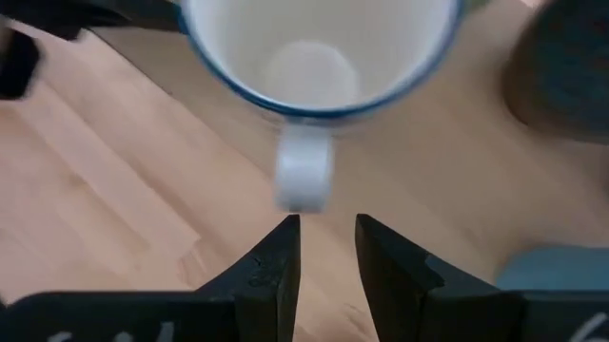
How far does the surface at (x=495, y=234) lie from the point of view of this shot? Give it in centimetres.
19.0 cm
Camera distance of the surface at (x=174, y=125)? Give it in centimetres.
34.3 cm
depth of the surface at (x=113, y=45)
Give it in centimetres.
19.8 cm
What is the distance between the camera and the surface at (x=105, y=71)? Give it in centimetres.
34.7 cm
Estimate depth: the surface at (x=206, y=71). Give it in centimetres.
19.7 cm
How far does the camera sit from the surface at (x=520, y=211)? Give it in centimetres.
19.1 cm
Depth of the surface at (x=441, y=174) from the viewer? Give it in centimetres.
19.3 cm
